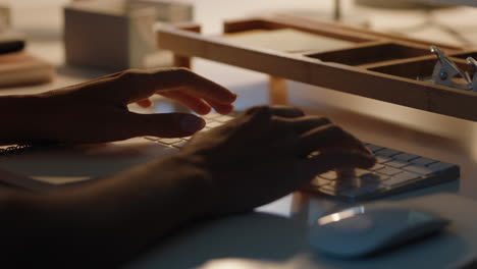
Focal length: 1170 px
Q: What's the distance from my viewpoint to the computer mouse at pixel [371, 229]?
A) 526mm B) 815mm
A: B
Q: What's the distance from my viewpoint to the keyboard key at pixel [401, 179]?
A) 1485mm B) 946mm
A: B
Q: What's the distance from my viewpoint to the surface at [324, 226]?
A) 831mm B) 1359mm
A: A
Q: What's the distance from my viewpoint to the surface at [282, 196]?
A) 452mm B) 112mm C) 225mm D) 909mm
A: D
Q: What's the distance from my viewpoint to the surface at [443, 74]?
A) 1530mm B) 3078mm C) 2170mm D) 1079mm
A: D
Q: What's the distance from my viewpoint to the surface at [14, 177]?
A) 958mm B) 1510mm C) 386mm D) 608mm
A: A
